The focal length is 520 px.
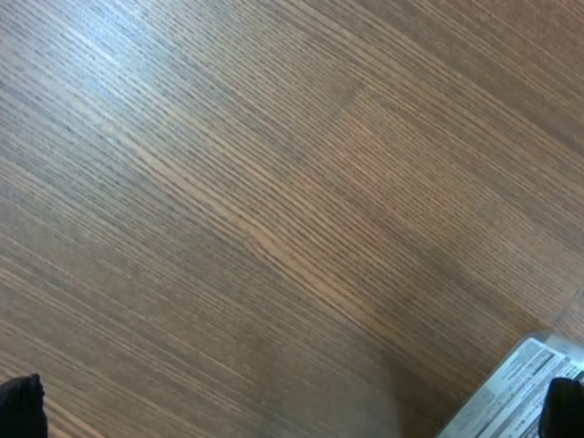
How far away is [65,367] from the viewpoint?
257 millimetres

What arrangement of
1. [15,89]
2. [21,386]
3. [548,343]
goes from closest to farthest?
[21,386] < [15,89] < [548,343]

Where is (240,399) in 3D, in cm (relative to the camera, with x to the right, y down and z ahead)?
(-2.7, 9.3, 26.5)

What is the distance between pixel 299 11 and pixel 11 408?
221 millimetres

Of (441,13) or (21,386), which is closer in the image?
(21,386)

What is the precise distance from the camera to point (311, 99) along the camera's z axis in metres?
0.257

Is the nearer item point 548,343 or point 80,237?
point 80,237

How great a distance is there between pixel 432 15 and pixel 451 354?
176 mm

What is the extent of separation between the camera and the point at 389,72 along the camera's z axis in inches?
10.20

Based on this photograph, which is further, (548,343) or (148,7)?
(548,343)

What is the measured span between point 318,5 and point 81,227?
0.523ft

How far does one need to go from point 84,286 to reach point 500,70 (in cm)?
23.7

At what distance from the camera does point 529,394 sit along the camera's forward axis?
0.251 metres

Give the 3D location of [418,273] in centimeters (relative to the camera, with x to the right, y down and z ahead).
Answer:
(6.6, 2.9, 26.7)

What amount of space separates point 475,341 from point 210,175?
0.164m

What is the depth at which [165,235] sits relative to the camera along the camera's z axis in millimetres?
256

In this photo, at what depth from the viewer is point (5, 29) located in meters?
0.244

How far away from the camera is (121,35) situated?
0.248 meters

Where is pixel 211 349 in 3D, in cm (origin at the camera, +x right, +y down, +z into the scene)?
(-4.1, 6.7, 26.2)

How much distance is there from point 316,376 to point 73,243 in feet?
0.457

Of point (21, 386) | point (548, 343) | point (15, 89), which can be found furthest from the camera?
point (548, 343)

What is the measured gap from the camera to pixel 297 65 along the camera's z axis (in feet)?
0.838

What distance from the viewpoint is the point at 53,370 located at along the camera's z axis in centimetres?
25.7
